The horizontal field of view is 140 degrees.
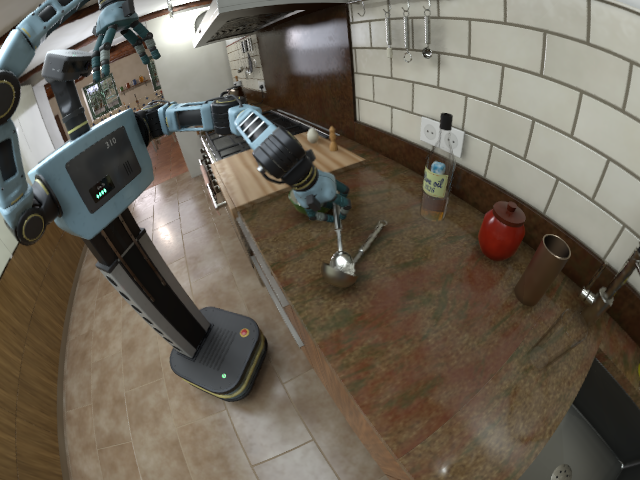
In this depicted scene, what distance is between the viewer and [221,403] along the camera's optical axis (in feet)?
3.730

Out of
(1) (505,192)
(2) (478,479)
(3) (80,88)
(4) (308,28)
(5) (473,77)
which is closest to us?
(2) (478,479)

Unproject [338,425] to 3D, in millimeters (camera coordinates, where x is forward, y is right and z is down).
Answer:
(1028, 88, 879)

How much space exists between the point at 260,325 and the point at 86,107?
8.220 meters

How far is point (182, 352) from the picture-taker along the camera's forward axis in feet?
3.514

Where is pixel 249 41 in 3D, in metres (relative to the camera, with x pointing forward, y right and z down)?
(1.630, -0.564, -1.588)

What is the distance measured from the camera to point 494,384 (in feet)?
1.114

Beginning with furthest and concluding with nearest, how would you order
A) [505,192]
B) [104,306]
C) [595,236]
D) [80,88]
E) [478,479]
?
[80,88] → [104,306] → [505,192] → [595,236] → [478,479]

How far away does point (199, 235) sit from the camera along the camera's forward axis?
7.298ft

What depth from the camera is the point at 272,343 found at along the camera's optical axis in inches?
55.18

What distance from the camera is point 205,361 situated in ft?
3.563

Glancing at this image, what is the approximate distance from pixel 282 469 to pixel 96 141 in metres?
1.404

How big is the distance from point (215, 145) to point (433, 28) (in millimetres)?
1338

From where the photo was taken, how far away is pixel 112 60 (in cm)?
386.3

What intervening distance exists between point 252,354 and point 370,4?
152.0 cm

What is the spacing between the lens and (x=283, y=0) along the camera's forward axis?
24.69 inches

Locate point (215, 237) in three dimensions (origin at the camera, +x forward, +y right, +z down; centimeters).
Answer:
(217.5, -91.4, -2.2)

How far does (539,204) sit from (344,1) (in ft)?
3.169

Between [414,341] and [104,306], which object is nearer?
[414,341]

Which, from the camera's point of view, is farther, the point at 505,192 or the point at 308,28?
the point at 308,28

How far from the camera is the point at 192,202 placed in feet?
8.839

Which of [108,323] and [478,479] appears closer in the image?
[478,479]

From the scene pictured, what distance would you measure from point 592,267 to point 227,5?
1.262 meters
